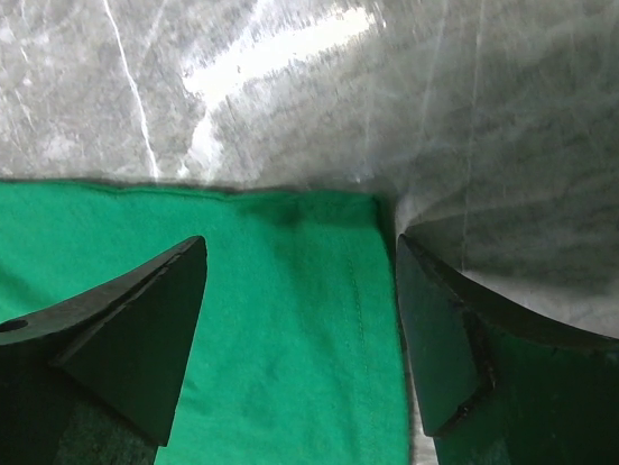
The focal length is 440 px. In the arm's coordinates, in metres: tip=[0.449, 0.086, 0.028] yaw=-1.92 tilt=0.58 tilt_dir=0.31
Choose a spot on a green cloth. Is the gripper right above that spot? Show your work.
Green cloth: at (295, 380)
Going straight down, the gripper lands at: (313, 231)
Error right in the image ≈ -0.009 m
Error up in the image ≈ -0.077 m
Image right, in the arm's axes = (cos(yaw), sin(yaw)) = (cos(-1.92), sin(-1.92)) = (-0.342, -0.940)
Image up, in the arm's axes = (-sin(yaw), cos(yaw)) = (0.940, -0.342)
Move = error right * image right + error up * image up = -0.009 * (-0.342, -0.940) + (-0.077) * (0.940, -0.342) = (-0.069, 0.035) m
New position = tip + move = (0.449, 0.086) + (-0.069, 0.035) = (0.380, 0.121) m
Length of the move = sqrt((-0.069)^2 + 0.035^2) = 0.077 m
Lined up (within 0.02 m)? 0.077 >= 0.02, so no
